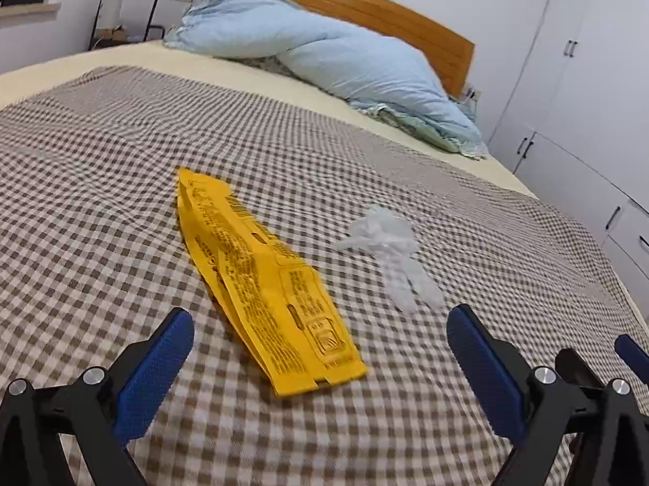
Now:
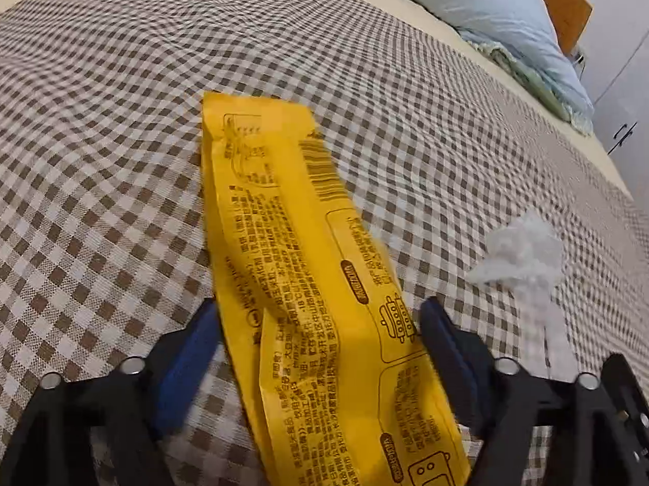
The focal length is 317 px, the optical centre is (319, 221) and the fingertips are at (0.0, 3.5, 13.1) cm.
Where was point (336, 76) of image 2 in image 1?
[243, 156]
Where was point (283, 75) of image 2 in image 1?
[210, 160]
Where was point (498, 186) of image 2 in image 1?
[364, 204]
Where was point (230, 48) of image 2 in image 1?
[177, 146]
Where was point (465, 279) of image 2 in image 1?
[332, 250]
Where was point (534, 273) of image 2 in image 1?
[386, 241]
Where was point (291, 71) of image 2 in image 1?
[215, 157]
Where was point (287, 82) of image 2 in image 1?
[213, 164]
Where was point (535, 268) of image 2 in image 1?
[386, 238]
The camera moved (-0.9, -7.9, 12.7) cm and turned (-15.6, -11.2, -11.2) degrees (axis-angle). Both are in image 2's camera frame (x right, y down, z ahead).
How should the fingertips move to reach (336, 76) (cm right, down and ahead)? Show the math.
Match in image 1: (243, 156)
Lens distortion: too large to triangulate
Depth ≈ 23.8 cm
Right of the camera ≈ 1.4 cm
Down from the camera ≈ -11.8 cm
From the fingertips = (right, down, depth) - fingertips = (1.4, -11.8, 23.8) - (0.0, 3.5, 13.1) = (1.4, -15.3, 10.7) cm
Between the fingers? no
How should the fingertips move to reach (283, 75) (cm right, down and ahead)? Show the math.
Match in image 1: (210, 160)
Lens distortion: too large to triangulate
Depth ≈ 20.6 cm
Right of the camera ≈ -2.5 cm
Down from the camera ≈ -10.3 cm
From the fingertips = (right, down, depth) - fingertips = (-2.5, -10.3, 20.6) - (0.0, 3.5, 13.1) = (-2.5, -13.8, 7.5) cm
Between the fingers? no
